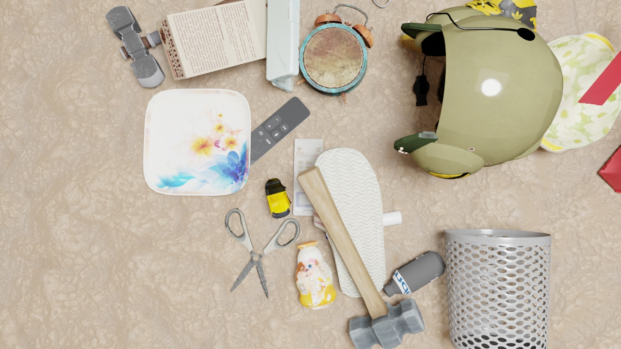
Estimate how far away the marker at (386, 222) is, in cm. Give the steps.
Edge pixels: (315, 222), (402, 219)
Physical size across the line of sight ≈ 15.1 cm
Size in pixels = √((402 - 315)² + (222 - 219)²) = 87 px
Focal length ≈ 450 px
Depth = focal length × physical size / size in pixels = 450 × 15.1 / 87 = 78.1 cm
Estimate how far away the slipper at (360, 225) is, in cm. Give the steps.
Edge pixels: (336, 148), (360, 296)
Physical size across the line of sight ≈ 24.8 cm
Size in pixels = √((360 - 336)² + (296 - 148)²) = 150 px
Depth = focal length × physical size / size in pixels = 450 × 24.8 / 150 = 74.4 cm
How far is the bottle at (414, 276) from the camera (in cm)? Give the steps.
Edge pixels: (385, 293), (442, 258)
Physical size across the line of sight ≈ 11.4 cm
Size in pixels = √((442 - 385)² + (293 - 258)²) = 67 px
Depth = focal length × physical size / size in pixels = 450 × 11.4 / 67 = 76.6 cm
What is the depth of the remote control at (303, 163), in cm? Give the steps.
Edge pixels: (308, 139), (306, 216)
Physical size across the line of sight ≈ 13.6 cm
Size in pixels = √((308 - 306)² + (216 - 139)²) = 77 px
Depth = focal length × physical size / size in pixels = 450 × 13.6 / 77 = 79.5 cm
